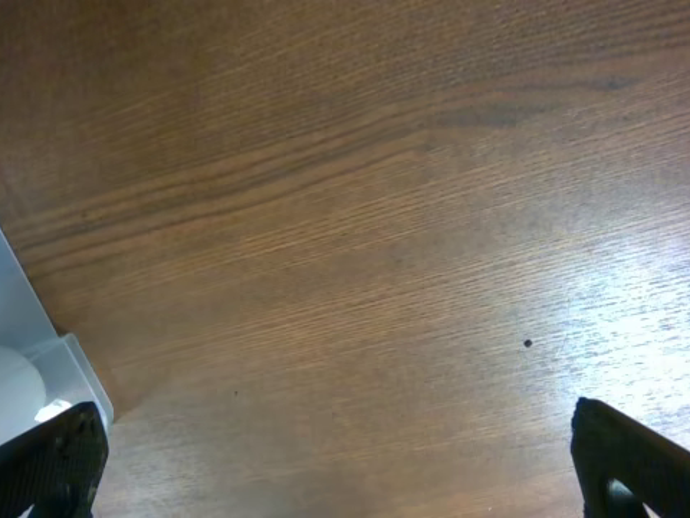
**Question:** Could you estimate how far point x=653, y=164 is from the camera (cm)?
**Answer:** approx. 23.9 centimeters

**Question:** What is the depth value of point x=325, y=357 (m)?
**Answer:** approx. 0.282 meters

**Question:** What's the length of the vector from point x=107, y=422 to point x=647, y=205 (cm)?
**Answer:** approx. 34.7 centimeters

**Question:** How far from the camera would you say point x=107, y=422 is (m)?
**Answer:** approx. 0.302 meters

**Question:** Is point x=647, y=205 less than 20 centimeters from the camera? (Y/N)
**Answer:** N

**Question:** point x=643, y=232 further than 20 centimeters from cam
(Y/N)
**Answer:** Y

